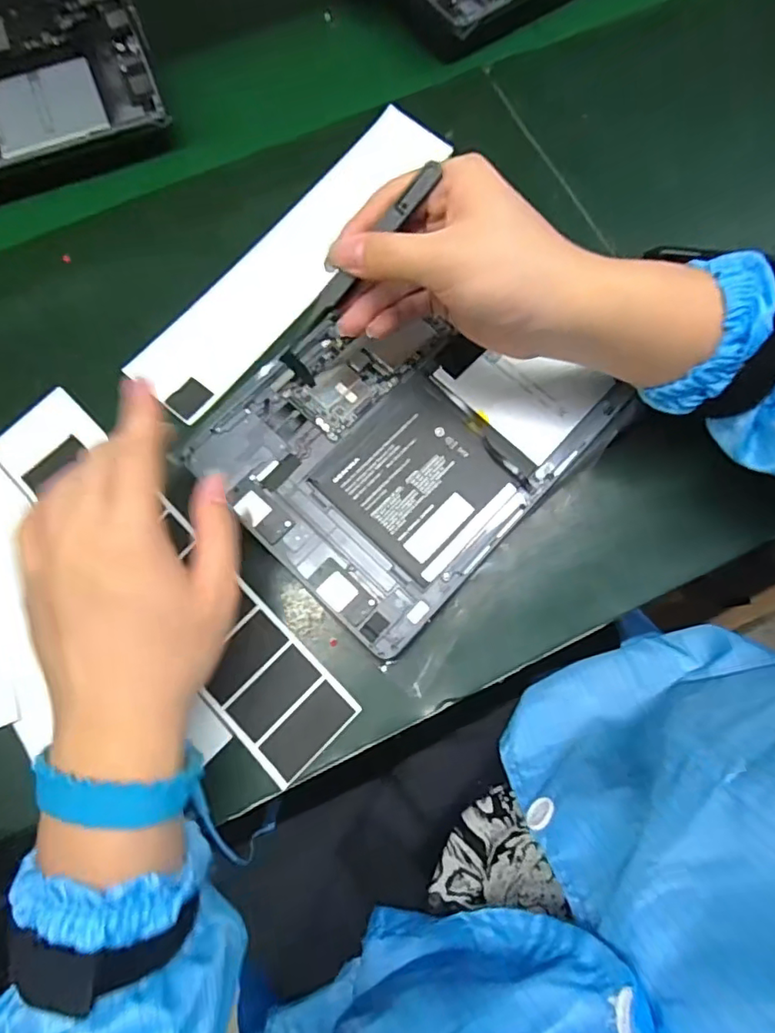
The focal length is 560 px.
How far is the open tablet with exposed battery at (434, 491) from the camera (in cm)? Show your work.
Opposite edges: (630, 389), (368, 651)
Real span ≈ 21.8 cm
Span in pixels = √((630 - 368)² + (651 - 389)²) = 371 px
Depth = focal length × real span / span in pixels = 560 × 21.8 / 371 = 32.9 cm
